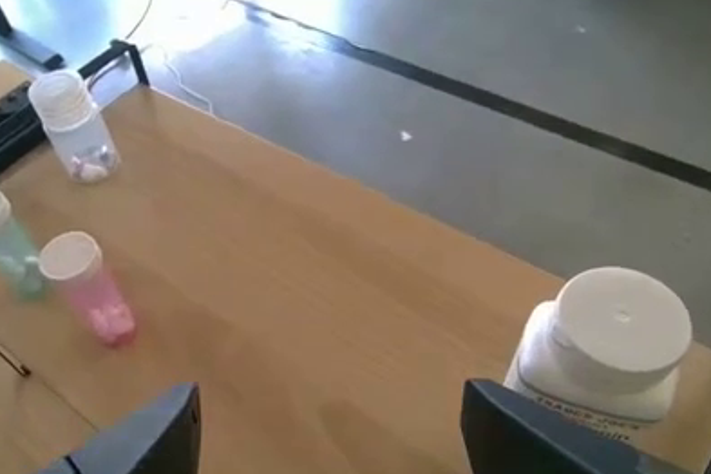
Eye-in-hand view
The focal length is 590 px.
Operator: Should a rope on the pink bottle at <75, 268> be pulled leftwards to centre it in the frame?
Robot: no
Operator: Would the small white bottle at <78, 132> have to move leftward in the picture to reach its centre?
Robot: no
